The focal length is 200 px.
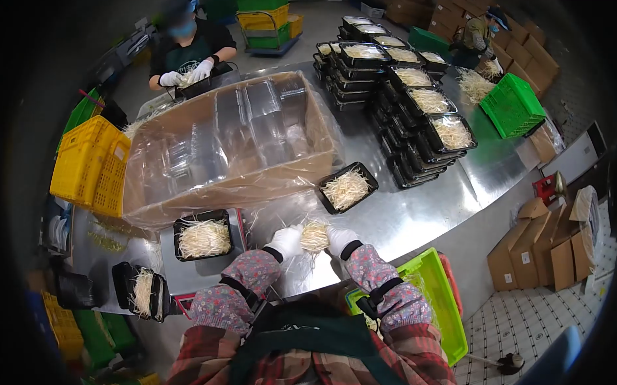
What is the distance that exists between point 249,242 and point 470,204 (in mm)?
928

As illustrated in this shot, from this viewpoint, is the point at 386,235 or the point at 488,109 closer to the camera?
the point at 386,235

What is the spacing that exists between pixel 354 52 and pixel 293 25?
2.48 meters

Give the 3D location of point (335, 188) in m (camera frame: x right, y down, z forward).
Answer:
(0.086, -0.012, 0.651)

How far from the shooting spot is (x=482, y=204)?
27.03 inches

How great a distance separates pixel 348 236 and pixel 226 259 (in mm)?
350

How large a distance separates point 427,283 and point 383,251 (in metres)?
0.40

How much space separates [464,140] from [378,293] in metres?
0.48

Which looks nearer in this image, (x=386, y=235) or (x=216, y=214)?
(x=216, y=214)

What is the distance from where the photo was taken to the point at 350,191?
650 millimetres

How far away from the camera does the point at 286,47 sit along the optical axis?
88.75 inches

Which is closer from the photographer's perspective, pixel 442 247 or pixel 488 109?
pixel 488 109

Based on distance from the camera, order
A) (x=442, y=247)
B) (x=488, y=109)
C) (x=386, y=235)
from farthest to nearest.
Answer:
(x=442, y=247), (x=488, y=109), (x=386, y=235)

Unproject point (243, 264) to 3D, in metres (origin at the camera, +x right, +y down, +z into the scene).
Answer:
(-0.136, 0.151, 0.388)

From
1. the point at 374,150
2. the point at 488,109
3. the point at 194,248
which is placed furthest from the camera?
the point at 488,109

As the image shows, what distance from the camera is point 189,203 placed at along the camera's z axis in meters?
0.51

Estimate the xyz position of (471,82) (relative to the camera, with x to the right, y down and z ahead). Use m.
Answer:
(1.211, -0.828, 0.972)

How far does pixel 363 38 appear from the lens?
0.70 meters

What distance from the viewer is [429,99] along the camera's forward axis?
495 millimetres

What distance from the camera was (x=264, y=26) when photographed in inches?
71.57

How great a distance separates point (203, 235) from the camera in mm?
477

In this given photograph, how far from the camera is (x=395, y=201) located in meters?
0.70

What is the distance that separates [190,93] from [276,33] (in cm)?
187.8
